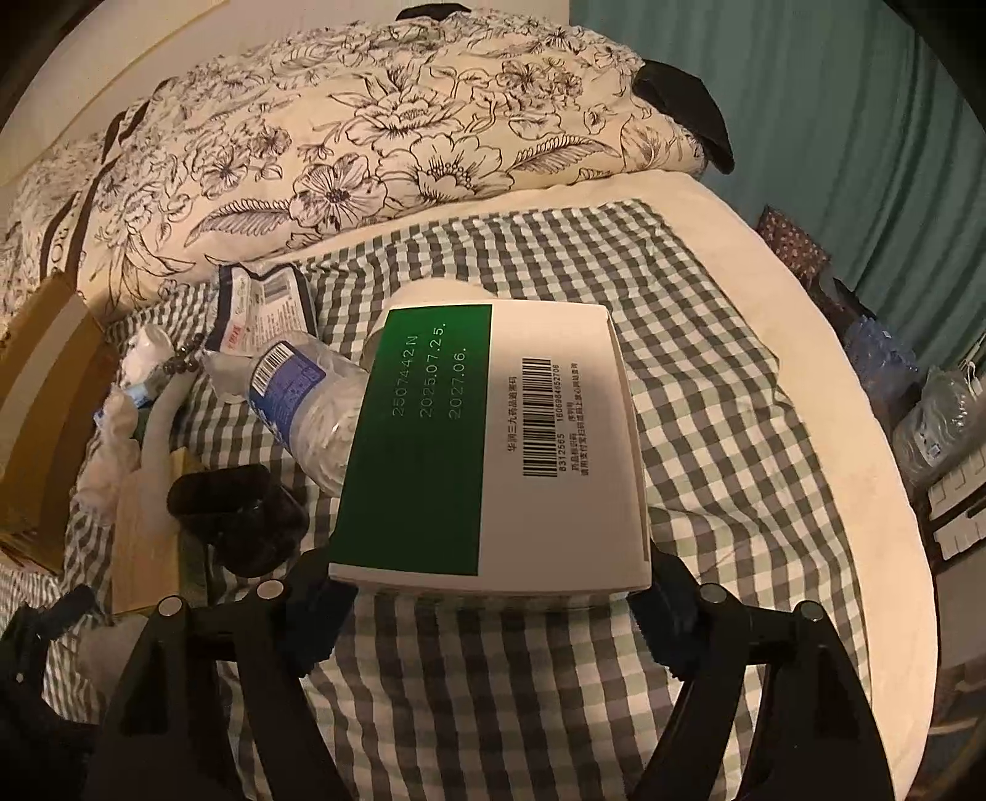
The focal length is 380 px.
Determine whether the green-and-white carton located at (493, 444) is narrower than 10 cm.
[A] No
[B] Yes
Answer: [B]
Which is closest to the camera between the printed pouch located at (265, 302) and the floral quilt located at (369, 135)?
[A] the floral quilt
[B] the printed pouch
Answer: [B]
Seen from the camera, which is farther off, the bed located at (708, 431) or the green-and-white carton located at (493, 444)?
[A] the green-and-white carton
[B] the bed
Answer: [B]
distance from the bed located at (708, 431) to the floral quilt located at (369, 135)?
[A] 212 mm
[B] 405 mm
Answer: [B]
